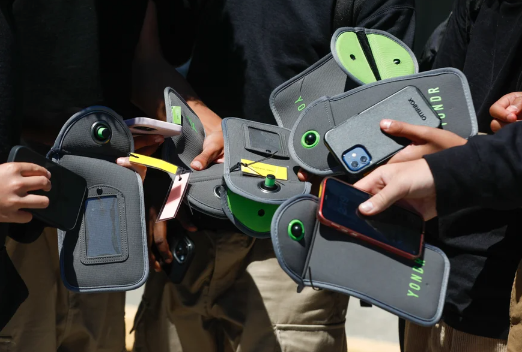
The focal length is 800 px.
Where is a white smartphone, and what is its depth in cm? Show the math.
Position in the image: (152, 127)
Endpoints: (125, 122), (182, 131)
Apparent span = √((182 − 125)² + (131 − 122)²) = 58 px
True span ≈ 8.3 cm
Depth = focal length × true span ÷ apparent span = 800 × 8.3 ÷ 58 = 114.5 cm
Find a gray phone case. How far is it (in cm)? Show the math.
Position in the image: (368, 95)
Endpoints: (291, 138), (469, 90)
Apparent span = √((469 − 291)² + (138 − 90)²) = 184 px
True span ≈ 25.2 cm
Depth = focal length × true span ÷ apparent span = 800 × 25.2 ÷ 184 = 109.6 cm
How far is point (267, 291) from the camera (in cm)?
129.9
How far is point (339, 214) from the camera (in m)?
1.000
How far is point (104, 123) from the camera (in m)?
1.123
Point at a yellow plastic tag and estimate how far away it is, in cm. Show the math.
Position in the image: (153, 163)
Endpoints: (128, 156), (178, 169)
Apparent span = √((178 − 128)² + (169 − 156)²) = 52 px
True span ≈ 7.2 cm
Depth = focal length × true span ÷ apparent span = 800 × 7.2 ÷ 52 = 110.8 cm
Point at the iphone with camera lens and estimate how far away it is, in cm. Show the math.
Position in the image: (369, 134)
Endpoints: (335, 158), (426, 100)
Apparent span = √((426 − 335)² + (158 − 100)²) = 108 px
True span ≈ 14.3 cm
Depth = focal length × true span ÷ apparent span = 800 × 14.3 ÷ 108 = 105.9 cm
